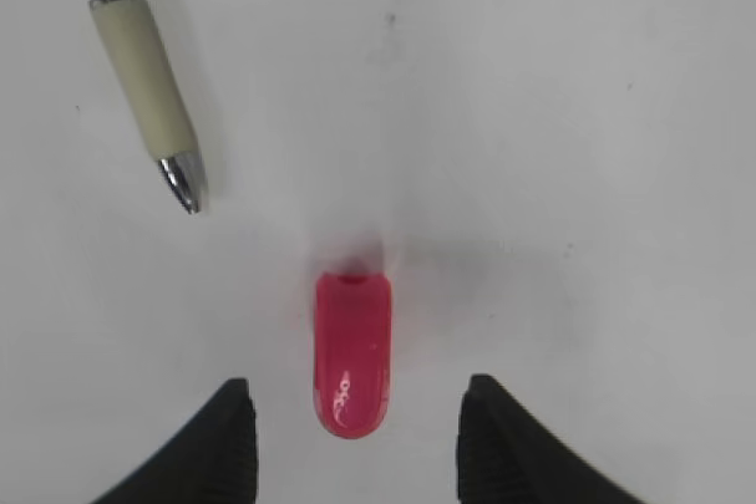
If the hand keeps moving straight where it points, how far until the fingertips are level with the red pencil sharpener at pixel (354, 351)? Close to 2.8 cm.
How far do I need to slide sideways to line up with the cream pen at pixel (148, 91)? Estimate: 4.9 cm left.
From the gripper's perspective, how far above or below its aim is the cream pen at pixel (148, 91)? Jog 5.0 cm up.
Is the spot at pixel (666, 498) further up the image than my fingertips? No.
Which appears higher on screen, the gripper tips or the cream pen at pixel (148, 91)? In the picture, the cream pen at pixel (148, 91) appears higher than the gripper tips.
